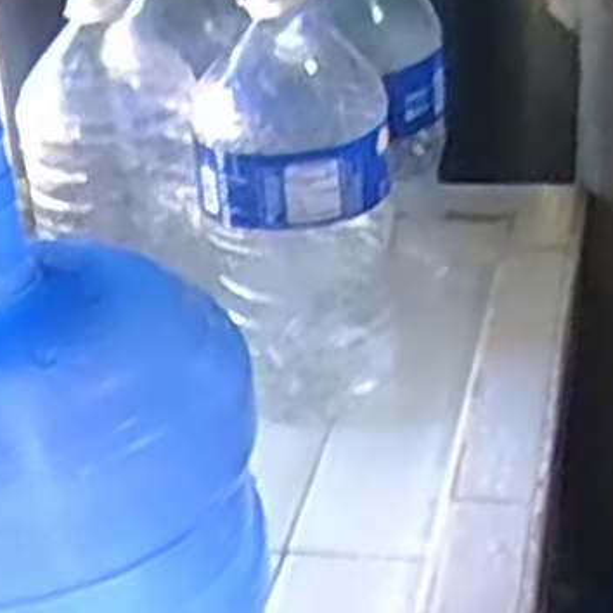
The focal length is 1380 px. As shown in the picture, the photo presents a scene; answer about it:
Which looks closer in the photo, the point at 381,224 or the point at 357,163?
the point at 357,163

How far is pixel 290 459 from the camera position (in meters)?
1.155

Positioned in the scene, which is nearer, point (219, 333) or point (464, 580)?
point (219, 333)

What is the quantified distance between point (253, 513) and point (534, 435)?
40.1 centimetres

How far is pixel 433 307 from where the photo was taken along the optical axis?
1.283m

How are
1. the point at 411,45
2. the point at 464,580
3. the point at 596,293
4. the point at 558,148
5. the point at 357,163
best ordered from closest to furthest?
the point at 464,580
the point at 357,163
the point at 411,45
the point at 596,293
the point at 558,148

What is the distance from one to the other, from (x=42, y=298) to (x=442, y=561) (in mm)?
408

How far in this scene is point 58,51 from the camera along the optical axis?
45.02 inches

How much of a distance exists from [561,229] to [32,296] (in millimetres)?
769

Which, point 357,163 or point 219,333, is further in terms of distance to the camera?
point 357,163

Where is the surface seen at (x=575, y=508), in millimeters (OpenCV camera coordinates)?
(308, 231, 1592)

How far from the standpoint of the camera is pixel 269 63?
1184 millimetres

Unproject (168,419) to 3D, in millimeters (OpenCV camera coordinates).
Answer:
(-64, 53, 636)

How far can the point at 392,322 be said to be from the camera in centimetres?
124.6

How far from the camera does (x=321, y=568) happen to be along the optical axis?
41.13 inches

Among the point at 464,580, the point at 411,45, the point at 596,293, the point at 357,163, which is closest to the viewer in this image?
the point at 464,580

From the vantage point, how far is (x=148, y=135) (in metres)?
1.214

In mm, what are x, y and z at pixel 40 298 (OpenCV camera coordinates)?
(-125, -4, 641)

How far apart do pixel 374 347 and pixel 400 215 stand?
132 mm

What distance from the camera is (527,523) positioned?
3.172 ft

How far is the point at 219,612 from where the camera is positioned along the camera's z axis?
0.670 meters

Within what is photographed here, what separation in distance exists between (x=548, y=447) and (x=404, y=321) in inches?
9.69

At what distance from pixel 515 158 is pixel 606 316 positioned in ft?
0.977
